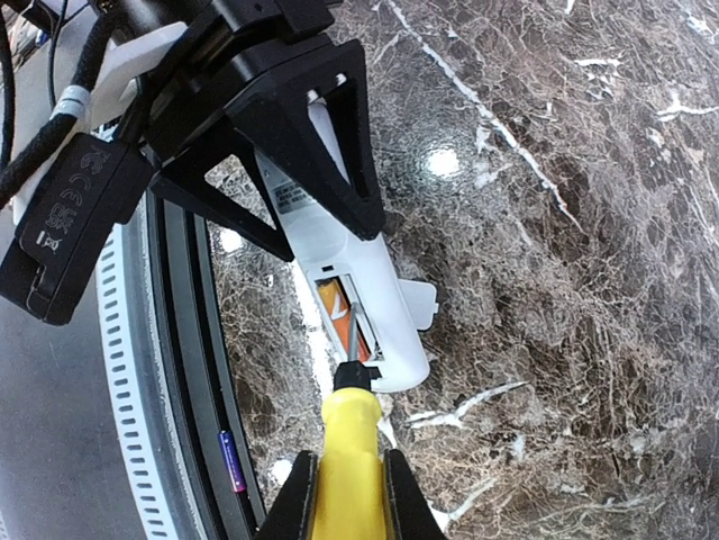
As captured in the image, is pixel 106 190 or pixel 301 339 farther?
pixel 301 339

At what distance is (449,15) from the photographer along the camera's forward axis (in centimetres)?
25.2

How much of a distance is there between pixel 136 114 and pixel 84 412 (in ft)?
0.977

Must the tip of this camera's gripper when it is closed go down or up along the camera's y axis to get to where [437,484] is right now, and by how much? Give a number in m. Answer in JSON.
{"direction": "down", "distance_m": 0.075}

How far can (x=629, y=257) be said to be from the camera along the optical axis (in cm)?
19.3

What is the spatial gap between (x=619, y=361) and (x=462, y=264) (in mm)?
115

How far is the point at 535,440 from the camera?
0.192 meters

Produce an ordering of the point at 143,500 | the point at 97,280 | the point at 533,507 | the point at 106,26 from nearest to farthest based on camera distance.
the point at 106,26 < the point at 533,507 < the point at 143,500 < the point at 97,280

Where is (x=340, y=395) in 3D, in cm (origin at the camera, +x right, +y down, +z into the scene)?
(-0.2, 3.7, 11.3)

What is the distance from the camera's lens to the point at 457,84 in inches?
9.45

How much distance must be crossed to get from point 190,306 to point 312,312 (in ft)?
0.313

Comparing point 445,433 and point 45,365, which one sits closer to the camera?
point 445,433

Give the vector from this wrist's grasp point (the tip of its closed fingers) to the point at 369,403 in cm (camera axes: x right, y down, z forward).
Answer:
(0.6, -1.2, 1.8)

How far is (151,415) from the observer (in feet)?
0.839

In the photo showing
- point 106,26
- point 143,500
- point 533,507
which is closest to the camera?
point 106,26

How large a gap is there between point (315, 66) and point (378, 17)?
213 millimetres

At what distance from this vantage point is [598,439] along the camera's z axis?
0.593 ft

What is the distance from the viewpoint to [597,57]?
0.216 meters

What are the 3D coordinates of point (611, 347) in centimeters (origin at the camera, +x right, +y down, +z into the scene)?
(15.5, 4.5, 18.9)

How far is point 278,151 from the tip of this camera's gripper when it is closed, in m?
0.096

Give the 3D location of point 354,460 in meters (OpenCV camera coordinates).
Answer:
(0.001, 0.047, 0.089)

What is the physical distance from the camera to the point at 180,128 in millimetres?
122

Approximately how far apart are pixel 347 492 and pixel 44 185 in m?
0.102

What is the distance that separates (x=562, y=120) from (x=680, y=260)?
4.76 inches

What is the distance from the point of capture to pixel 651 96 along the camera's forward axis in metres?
0.201

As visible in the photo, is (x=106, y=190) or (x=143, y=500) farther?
(x=143, y=500)

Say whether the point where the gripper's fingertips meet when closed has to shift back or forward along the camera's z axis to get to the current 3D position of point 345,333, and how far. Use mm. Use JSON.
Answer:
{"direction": "forward", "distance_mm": 80}
